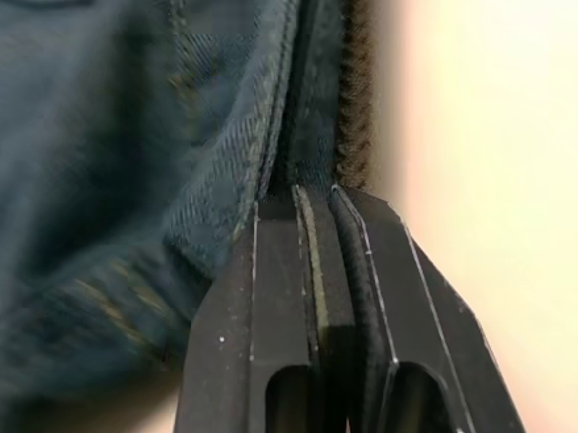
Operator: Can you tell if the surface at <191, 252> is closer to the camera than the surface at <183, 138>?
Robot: yes
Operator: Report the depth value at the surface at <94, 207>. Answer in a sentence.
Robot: It's about 11.3 cm away.
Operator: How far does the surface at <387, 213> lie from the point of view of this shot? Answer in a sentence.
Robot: It's roughly 7.5 cm from the lens.
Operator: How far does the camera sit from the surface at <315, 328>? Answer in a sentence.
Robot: The camera is 6.1 cm from the surface at <315, 328>.
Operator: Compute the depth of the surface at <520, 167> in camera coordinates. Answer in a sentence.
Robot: The camera is 11.6 cm from the surface at <520, 167>.
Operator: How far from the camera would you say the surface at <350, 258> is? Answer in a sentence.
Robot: I'd estimate 7.0 cm.
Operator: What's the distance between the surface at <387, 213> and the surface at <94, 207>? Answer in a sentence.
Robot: The distance is about 6.8 cm.
